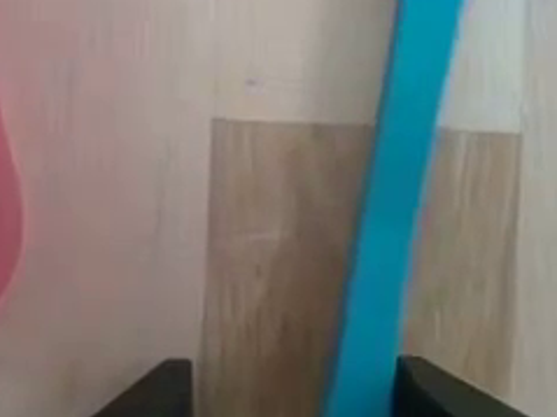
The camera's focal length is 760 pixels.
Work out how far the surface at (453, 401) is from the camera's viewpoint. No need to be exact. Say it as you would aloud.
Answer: nine centimetres
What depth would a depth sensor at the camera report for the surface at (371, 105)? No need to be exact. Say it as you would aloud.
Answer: eleven centimetres
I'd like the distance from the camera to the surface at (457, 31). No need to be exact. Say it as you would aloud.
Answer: eleven centimetres
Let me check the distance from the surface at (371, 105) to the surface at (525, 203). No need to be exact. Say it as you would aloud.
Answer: three centimetres
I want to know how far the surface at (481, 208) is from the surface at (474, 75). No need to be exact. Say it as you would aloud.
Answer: two centimetres
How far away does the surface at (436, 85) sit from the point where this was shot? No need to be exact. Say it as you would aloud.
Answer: eleven centimetres
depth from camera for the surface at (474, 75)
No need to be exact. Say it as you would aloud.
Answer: twelve centimetres
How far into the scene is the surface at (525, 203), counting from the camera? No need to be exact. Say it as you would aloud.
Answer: eleven centimetres
